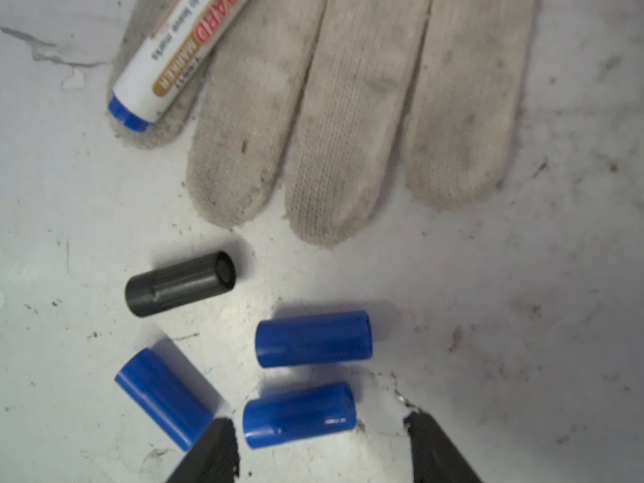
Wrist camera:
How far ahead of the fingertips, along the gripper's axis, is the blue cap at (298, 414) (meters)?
0.012 m.
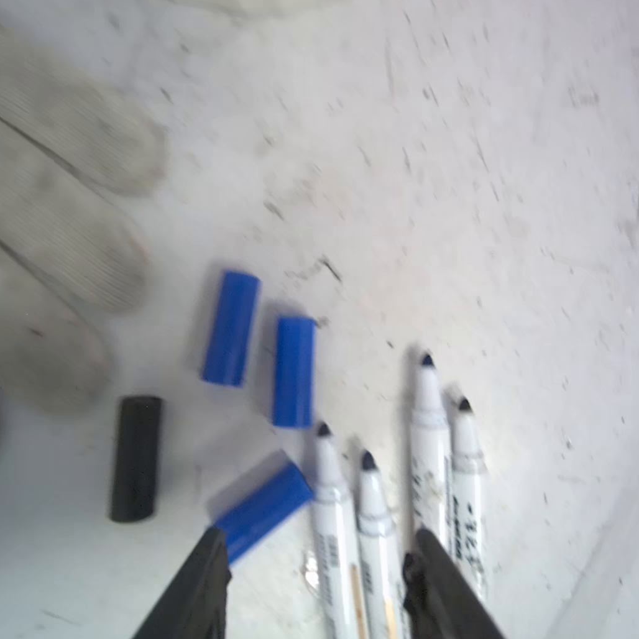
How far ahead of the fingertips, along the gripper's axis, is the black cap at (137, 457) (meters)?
0.036 m.
